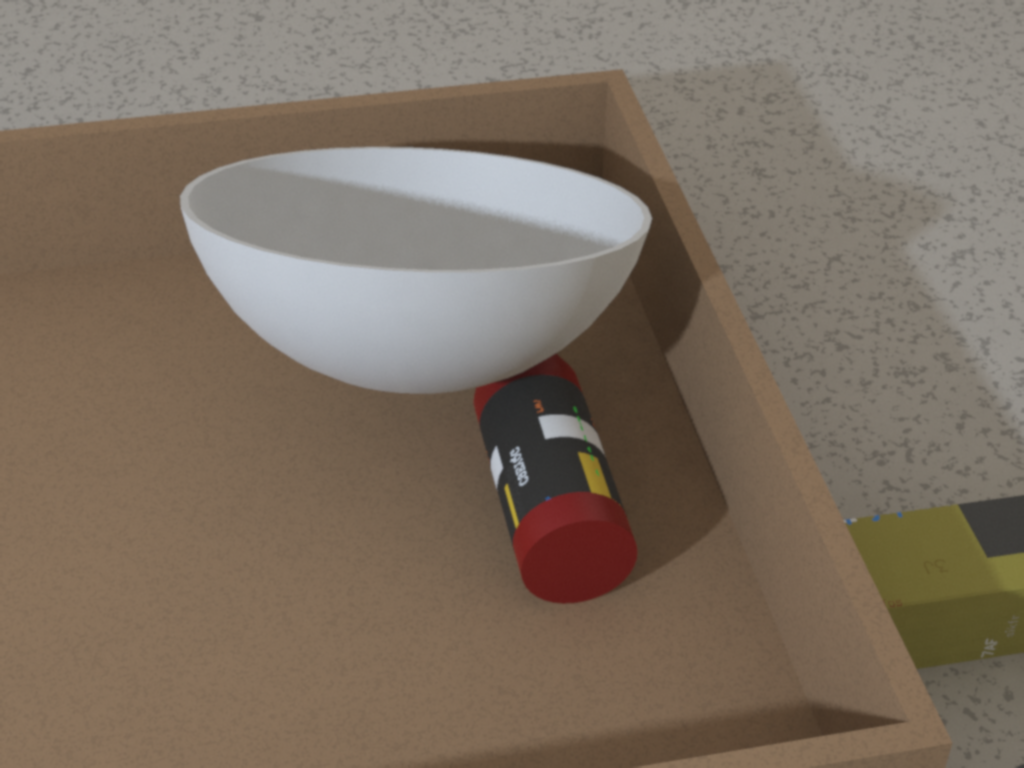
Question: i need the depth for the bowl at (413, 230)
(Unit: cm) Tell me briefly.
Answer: Around 73.0 cm.

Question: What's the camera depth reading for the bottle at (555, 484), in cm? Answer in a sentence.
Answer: It's roughly 62.2 cm from the lens.

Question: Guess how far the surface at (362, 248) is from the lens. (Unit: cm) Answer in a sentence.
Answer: The camera is 72.3 cm from the surface at (362, 248).

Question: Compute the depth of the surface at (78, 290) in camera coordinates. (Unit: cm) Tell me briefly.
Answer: Maybe 78.0 cm.

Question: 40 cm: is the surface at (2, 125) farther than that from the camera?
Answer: yes

